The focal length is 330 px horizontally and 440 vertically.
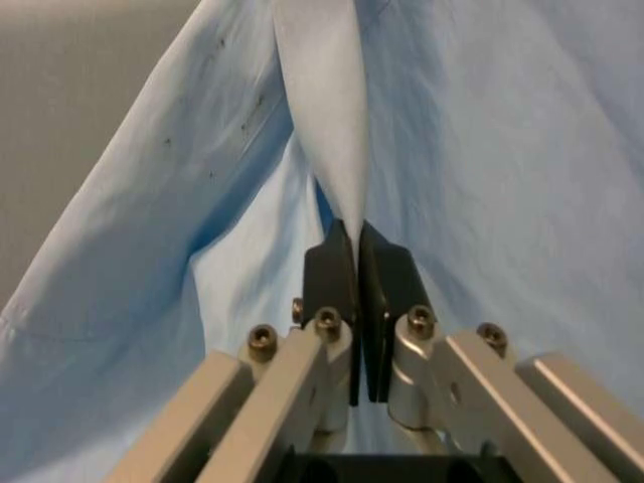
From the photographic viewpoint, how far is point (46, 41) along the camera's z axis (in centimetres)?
37.2

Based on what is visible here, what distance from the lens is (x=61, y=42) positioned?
376mm

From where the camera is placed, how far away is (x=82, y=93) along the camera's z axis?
391mm

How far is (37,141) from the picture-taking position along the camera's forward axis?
390 millimetres

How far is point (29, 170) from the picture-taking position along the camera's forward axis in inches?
15.49

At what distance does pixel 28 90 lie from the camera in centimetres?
37.7

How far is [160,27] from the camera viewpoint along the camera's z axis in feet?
1.308

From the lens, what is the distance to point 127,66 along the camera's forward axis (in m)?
0.397

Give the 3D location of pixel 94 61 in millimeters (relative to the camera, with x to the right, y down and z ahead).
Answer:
(-269, -162, 387)

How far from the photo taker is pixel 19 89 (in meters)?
0.374

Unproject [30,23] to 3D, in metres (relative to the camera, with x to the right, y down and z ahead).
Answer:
(-0.324, -0.185, 0.365)

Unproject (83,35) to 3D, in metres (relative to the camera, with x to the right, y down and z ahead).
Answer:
(-0.276, -0.182, 0.379)
